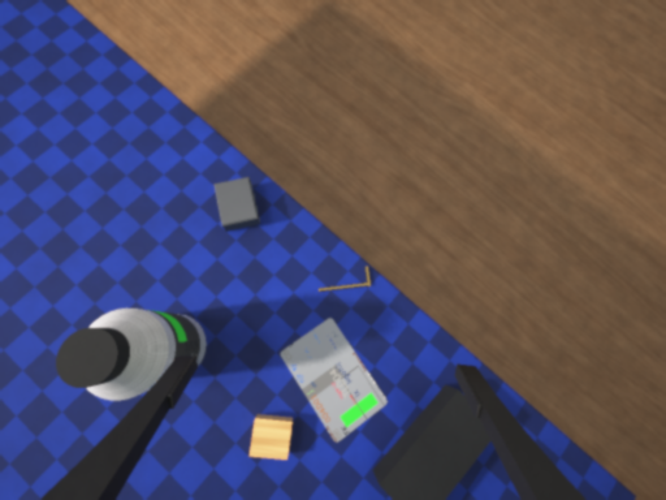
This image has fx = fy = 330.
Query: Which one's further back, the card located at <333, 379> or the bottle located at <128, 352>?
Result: The card
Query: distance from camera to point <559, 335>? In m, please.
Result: 1.15 m
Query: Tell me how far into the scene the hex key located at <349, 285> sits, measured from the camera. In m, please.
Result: 0.30 m
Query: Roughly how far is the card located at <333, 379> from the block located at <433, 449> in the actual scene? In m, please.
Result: 0.09 m
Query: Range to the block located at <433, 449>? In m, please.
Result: 0.25 m
